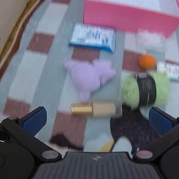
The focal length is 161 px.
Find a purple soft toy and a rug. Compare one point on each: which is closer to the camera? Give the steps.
Purple soft toy: pixel (88, 76), depth ≈ 35.7 cm
Rug: pixel (43, 59), depth ≈ 40.1 cm
Compare the depths: 35.7 < 40.1
Answer: purple soft toy
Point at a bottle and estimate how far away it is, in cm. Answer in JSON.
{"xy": [94, 109], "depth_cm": 32.9}
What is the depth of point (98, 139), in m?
0.33
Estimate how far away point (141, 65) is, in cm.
41.2
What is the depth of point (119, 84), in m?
0.40
